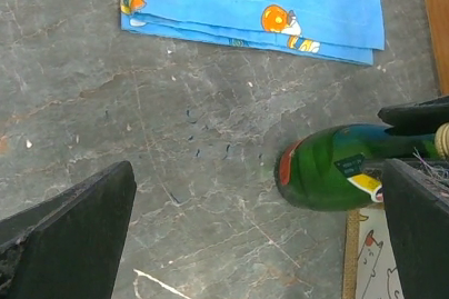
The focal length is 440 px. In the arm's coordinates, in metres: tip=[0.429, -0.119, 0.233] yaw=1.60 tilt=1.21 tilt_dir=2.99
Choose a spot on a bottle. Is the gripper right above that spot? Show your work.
Bottle: at (320, 175)
Where the gripper would land: (137, 211)
Gap right in the image: about 0.120 m
Gap up in the image: about 0.025 m
Image right, in the arm's axes = (cos(yaw), sin(yaw)) = (cos(1.60), sin(1.60)) = (-0.029, 1.000)
Image up, in the arm's axes = (-sin(yaw), cos(yaw)) = (-1.000, -0.029)
Move = gap right * image right + gap up * image up = 0.120 * (-0.029, 1.000) + 0.025 * (-1.000, -0.029) = (-0.028, 0.119) m
New position = tip + move = (0.429, -0.119) + (-0.028, 0.119) = (0.401, 0.000) m
Length of the move = sqrt((-0.028)^2 + 0.119^2) = 0.122 m
Lined up (within 0.02 m)? 0.122 >= 0.02, so no
